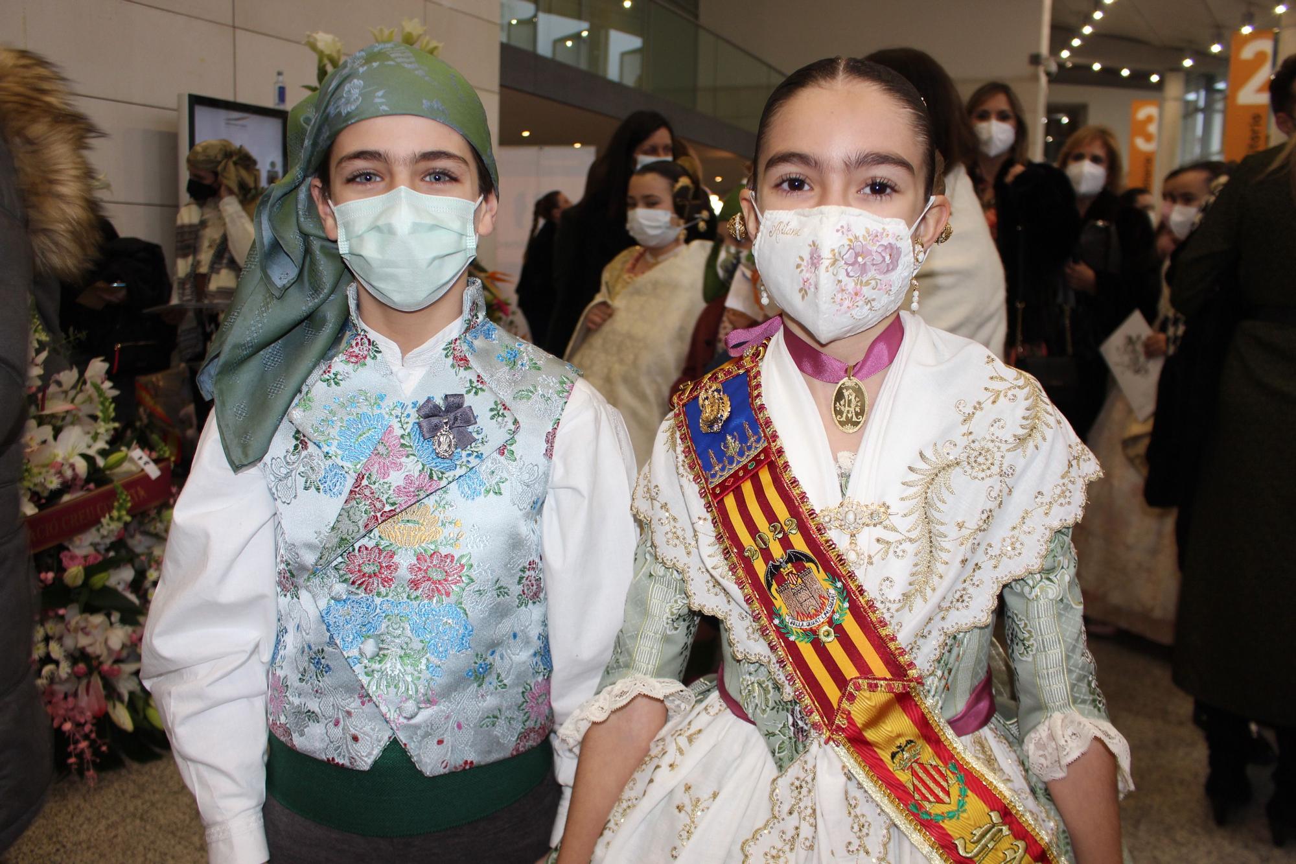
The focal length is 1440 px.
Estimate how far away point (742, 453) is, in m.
1.165
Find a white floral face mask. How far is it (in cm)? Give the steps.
Location: (836, 266)
Endpoints: (755, 261), (916, 271)
Size in the image = √((916 - 755)² + (271 - 261)²) = 161 px
Actual size ≈ 12.7 cm
Distance = focal length · actual size / size in the image = 1440 · 12.7 / 161 = 113.6 cm
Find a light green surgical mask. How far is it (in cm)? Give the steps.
Location: (407, 244)
Endpoints: (337, 242), (475, 245)
Size in the image = √((475 - 337)² + (245 - 242)²) = 138 px
Actual size ≈ 12.2 cm
Distance = focal length · actual size / size in the image = 1440 · 12.2 / 138 = 127.3 cm
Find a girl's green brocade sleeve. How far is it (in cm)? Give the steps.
Location: (1055, 668)
Endpoints: (1055, 533), (1065, 772)
Size in the image = √((1065 - 1055)² + (772 - 533)²) = 239 px
Actual size ≈ 18.4 cm
Distance = focal length · actual size / size in the image = 1440 · 18.4 / 239 = 110.9 cm
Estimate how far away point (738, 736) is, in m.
1.148
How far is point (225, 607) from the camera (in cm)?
124.7
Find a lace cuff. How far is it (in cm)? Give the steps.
Location: (618, 700)
Endpoints: (557, 732), (682, 684)
Size in the image = √((682 - 557)² + (732 - 684)²) = 134 px
Actual size ≈ 10.7 cm
Distance = focal length · actual size / size in the image = 1440 · 10.7 / 134 = 115.0 cm
